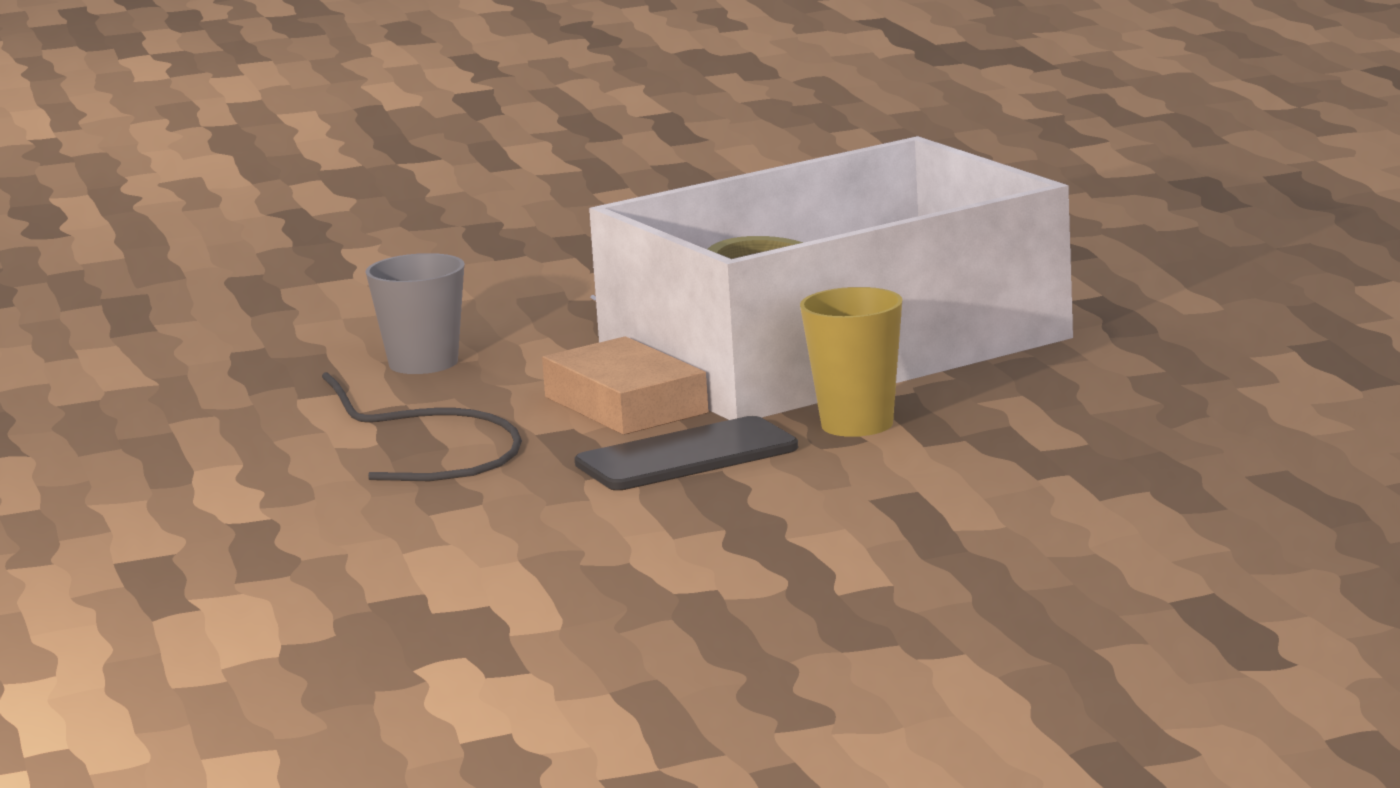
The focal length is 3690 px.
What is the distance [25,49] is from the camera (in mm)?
3984

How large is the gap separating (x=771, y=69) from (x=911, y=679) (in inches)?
61.82

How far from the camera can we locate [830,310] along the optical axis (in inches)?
104.16

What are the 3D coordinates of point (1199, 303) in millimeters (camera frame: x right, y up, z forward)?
(388, 70, 2867)

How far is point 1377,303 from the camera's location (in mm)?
2839

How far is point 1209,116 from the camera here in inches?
134.14

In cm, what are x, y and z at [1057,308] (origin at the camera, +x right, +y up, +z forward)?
(27.0, 6.5, 278.9)

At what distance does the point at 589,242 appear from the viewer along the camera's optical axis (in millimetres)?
3134

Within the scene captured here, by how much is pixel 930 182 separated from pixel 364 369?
0.470m

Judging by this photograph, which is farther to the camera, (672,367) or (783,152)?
(783,152)

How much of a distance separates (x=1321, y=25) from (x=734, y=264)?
4.202ft

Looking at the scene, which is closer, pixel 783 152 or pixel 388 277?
pixel 388 277

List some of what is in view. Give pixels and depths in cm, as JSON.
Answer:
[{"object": "box", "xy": [625, 385], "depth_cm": 265.7}, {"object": "phone", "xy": [685, 452], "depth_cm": 258.5}]

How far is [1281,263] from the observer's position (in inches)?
116.31

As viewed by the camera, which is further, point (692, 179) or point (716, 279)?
point (692, 179)

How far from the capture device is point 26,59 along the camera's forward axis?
12.919 feet

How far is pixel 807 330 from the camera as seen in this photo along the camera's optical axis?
8.555 feet

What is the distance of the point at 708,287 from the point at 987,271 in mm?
227
